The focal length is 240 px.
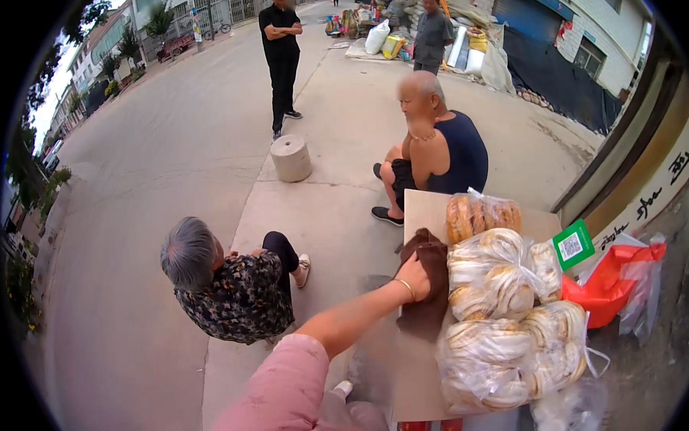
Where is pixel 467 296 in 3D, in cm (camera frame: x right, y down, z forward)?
(22.2, 14.5, 37.2)

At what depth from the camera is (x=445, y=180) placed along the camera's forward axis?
36.27 inches

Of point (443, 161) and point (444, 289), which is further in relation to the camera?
point (443, 161)

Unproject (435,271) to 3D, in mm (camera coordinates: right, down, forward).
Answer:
(196, 121, 477)

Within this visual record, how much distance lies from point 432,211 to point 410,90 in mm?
528

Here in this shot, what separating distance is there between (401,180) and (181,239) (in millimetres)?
1052

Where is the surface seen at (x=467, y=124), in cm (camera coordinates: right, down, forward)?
(53.8, -41.5, 89.6)

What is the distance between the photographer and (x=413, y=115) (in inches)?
33.88

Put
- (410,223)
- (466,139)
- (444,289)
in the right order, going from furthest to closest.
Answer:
(466,139), (410,223), (444,289)

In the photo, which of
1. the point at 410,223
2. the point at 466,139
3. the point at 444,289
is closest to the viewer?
the point at 444,289

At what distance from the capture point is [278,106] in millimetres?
2406

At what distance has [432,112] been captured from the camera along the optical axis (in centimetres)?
85.0

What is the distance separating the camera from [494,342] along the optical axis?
27.2 centimetres

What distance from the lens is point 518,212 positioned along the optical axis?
46.1 cm

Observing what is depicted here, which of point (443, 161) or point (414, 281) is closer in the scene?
point (414, 281)

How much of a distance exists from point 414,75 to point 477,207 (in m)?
0.626

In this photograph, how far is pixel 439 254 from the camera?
50.9 cm

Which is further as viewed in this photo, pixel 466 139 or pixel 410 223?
pixel 466 139

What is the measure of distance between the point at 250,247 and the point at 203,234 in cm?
120.3

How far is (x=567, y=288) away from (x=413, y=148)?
74.7cm

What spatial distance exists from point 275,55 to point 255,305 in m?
2.339

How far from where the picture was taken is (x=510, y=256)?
1.120ft

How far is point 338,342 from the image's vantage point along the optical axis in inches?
12.63
